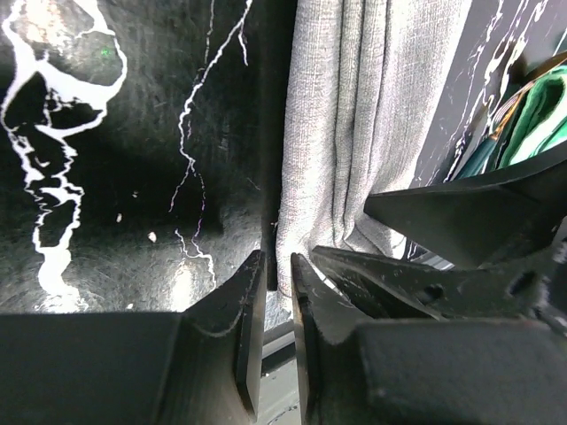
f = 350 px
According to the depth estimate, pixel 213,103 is 12 centimetres from the camera.
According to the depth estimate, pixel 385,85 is 14 centimetres from the camera.
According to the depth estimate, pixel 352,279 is 16 centimetres from the camera.
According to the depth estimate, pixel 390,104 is 15 centimetres from the camera.
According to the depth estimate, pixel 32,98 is 8 centimetres from the camera.
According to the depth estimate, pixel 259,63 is 12 centimetres from the camera.
